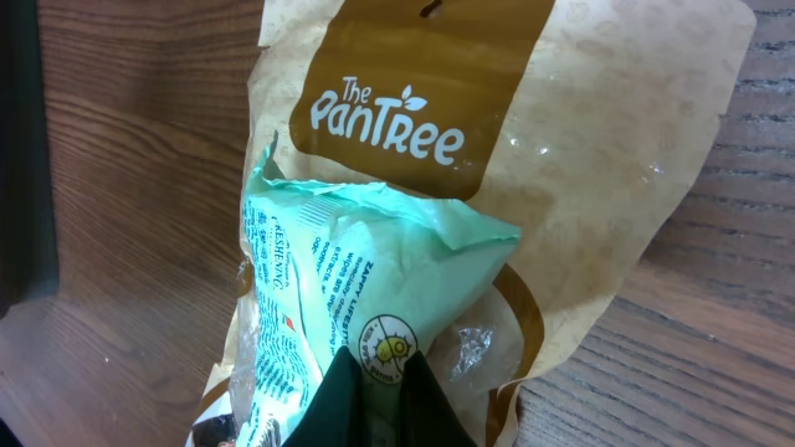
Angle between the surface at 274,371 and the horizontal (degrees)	13°
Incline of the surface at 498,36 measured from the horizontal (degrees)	39°
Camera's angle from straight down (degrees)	32°
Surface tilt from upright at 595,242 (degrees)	62°
